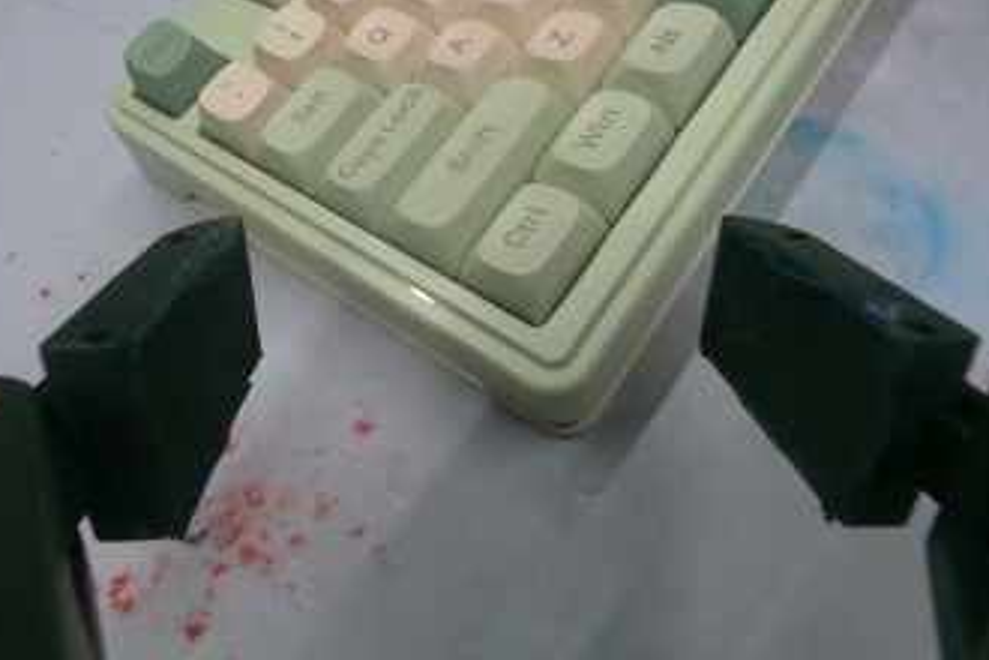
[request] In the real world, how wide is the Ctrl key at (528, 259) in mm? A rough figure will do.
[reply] 17 mm
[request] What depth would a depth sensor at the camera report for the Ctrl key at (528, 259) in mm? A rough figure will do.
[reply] 109 mm
